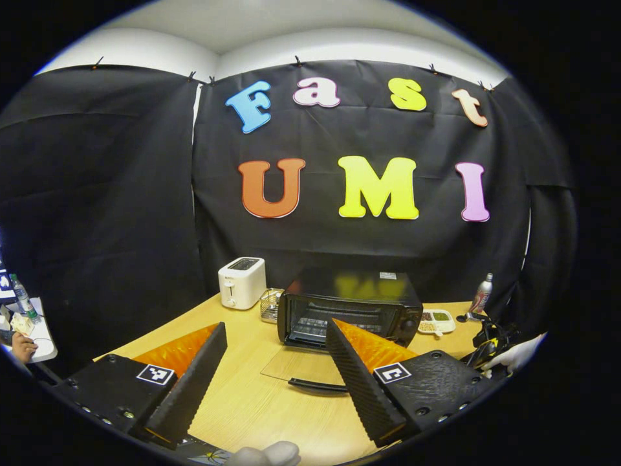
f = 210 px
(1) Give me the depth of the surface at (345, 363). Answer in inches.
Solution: Roughly 3.8 in.
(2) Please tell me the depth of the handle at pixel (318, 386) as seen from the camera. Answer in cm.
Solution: Roughly 30.3 cm.
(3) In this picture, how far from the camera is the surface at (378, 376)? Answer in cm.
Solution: Roughly 6.6 cm.
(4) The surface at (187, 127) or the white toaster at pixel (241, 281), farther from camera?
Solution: The surface at (187, 127).
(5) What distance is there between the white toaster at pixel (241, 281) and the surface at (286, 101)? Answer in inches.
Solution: Roughly 35.7 in.
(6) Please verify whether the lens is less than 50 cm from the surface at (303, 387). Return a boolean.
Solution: True
